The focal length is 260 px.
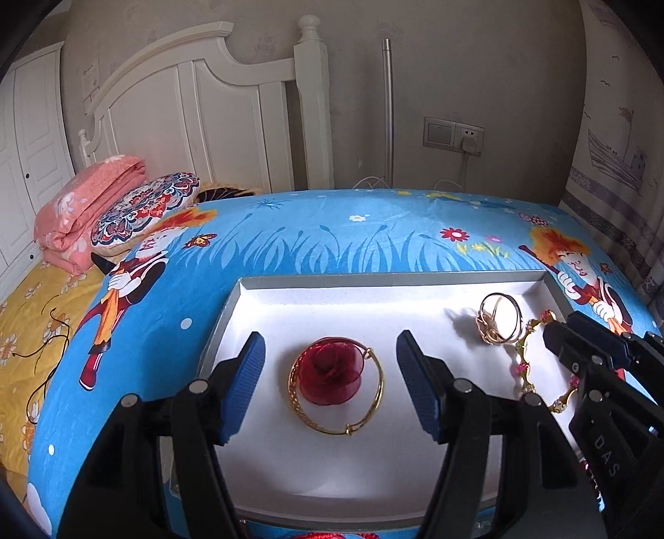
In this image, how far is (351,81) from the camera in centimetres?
55.4

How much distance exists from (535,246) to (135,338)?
0.492 metres

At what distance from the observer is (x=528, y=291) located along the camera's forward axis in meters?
0.199

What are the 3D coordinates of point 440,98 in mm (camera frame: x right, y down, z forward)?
(293, -469, 522)

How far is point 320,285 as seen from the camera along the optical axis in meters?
0.203

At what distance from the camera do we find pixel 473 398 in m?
0.066

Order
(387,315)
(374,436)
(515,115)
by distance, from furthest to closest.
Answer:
(515,115), (387,315), (374,436)

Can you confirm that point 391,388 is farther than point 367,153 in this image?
No

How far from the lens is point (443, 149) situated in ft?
2.008

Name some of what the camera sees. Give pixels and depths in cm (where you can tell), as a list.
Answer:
- patterned pillow (144, 207): 48.9 cm
- white headboard (198, 108): 64.2 cm
- folded pink blanket (84, 207)
- grey wall (456, 62)
- blue cartoon sheet (332, 240): 29.7 cm
- yellow quilt (25, 331)

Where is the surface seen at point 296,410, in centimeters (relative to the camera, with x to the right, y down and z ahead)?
(-2.1, 8.4, 14.0)

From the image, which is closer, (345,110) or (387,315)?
(387,315)

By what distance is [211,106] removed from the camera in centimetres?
63.4

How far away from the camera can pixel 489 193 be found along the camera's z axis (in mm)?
643

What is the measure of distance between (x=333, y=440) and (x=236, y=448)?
6.1 cm

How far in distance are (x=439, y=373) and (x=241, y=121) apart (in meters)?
0.826

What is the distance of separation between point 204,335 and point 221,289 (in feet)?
0.183

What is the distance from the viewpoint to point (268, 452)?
124 millimetres
